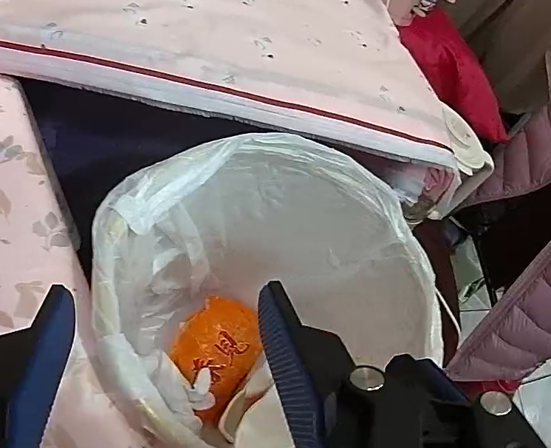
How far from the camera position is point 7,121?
0.29 m

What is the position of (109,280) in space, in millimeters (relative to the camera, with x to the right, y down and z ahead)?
(-90, 33, 239)

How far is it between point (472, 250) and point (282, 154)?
109.1 centimetres

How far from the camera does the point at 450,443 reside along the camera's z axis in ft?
0.26

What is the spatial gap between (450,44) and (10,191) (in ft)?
2.62

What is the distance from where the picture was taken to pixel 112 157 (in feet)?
1.26

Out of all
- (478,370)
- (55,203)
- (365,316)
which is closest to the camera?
(55,203)

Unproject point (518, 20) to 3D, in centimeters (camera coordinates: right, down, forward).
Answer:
(61.4, -44.6, 90.1)

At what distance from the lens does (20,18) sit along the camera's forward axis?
0.30 m

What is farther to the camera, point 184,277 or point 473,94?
point 473,94

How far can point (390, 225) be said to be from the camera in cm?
36.3

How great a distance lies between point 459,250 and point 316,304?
3.232 ft

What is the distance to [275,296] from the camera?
118 millimetres

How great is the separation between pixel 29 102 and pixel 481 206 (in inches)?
33.38

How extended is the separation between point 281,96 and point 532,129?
670 millimetres

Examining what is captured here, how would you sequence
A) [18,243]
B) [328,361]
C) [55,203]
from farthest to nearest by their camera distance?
[55,203], [18,243], [328,361]

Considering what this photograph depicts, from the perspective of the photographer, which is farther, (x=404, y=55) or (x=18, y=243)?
(x=404, y=55)

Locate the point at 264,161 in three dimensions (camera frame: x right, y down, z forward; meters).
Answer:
(-0.009, -0.049, 0.358)

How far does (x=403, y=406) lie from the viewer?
3.07 inches

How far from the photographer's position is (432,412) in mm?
84

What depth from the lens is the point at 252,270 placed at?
467 mm

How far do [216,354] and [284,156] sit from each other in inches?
8.52
